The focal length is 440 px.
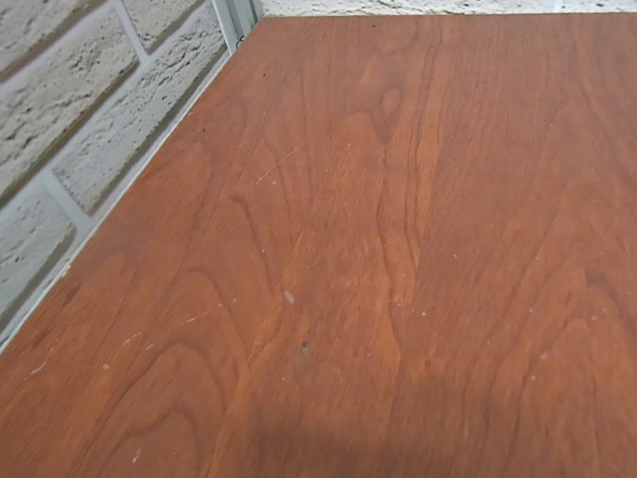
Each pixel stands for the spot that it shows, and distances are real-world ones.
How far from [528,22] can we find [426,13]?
0.312 ft

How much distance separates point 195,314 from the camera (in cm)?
23.4

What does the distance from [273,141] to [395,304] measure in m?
0.17

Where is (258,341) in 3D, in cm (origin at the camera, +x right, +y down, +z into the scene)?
(-2.8, 4.6, 21.2)

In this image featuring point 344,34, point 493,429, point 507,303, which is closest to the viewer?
point 493,429

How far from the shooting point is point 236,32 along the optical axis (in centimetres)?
43.2

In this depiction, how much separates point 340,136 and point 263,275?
0.12m

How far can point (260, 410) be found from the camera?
188mm

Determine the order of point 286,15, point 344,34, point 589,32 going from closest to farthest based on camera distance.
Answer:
point 589,32 < point 344,34 < point 286,15

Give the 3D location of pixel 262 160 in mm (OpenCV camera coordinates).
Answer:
(-37, -50, 312)

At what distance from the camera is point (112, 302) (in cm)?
25.7

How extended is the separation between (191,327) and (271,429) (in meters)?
0.07

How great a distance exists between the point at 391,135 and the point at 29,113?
0.21m

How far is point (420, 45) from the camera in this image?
1.229ft

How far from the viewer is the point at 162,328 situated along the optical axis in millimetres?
234

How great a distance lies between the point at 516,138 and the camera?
267 mm

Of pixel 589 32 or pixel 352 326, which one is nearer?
pixel 352 326

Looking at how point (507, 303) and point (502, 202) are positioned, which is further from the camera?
point (502, 202)

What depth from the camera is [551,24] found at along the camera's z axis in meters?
0.35

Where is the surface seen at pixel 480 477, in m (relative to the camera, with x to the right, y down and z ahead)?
(0.059, 0.081, 0.149)

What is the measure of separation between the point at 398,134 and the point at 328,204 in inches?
2.88

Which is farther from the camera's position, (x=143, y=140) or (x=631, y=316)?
(x=143, y=140)

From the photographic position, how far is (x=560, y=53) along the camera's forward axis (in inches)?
12.59
